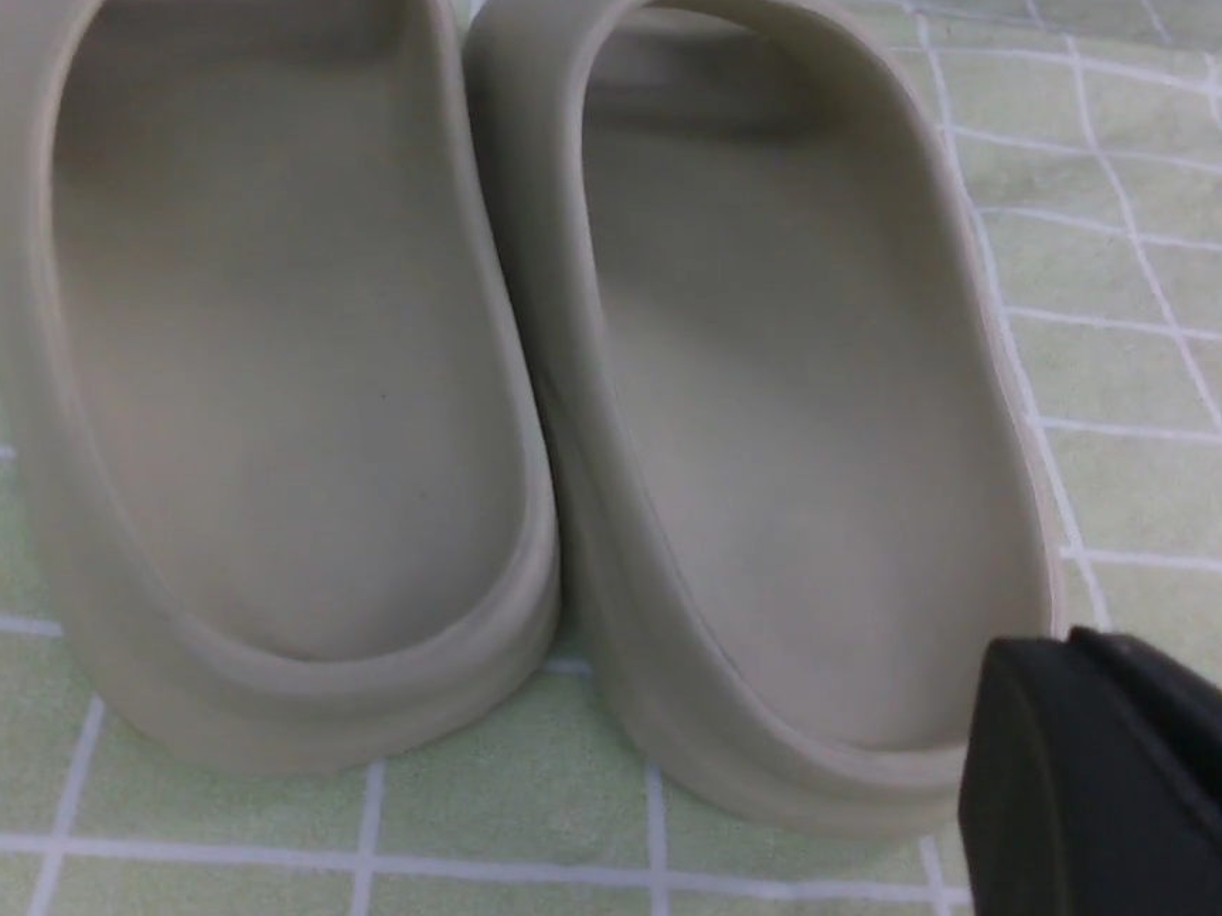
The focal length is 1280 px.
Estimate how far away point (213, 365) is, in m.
0.253
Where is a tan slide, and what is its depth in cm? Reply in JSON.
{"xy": [241, 276], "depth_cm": 26.9}
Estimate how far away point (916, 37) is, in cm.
41.6
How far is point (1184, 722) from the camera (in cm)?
9.9
